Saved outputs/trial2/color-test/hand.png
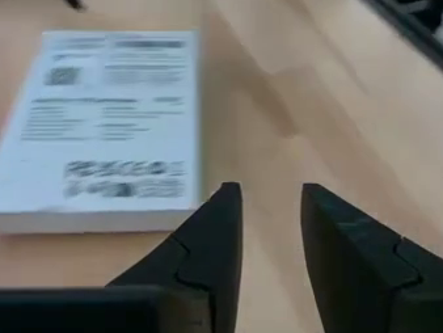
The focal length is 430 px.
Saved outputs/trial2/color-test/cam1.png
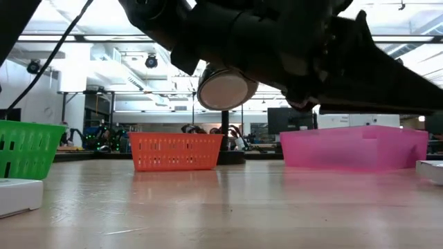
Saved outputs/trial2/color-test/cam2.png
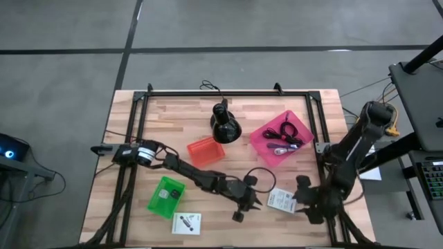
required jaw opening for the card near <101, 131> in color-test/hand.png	8.7 cm
